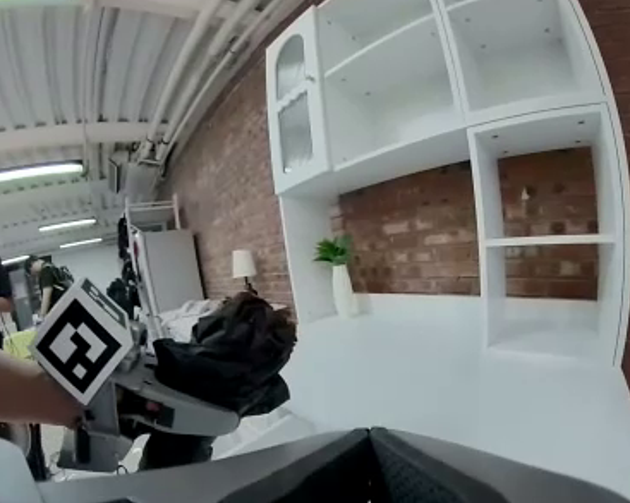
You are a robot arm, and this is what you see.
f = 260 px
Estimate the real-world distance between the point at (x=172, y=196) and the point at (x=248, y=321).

3972 millimeters

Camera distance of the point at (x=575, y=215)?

514 millimeters

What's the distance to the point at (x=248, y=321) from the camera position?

233 millimeters

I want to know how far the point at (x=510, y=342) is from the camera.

463 millimeters

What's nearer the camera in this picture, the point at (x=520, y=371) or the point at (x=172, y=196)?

the point at (x=520, y=371)

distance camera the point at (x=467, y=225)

770 millimeters

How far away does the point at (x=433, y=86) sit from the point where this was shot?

764 millimeters

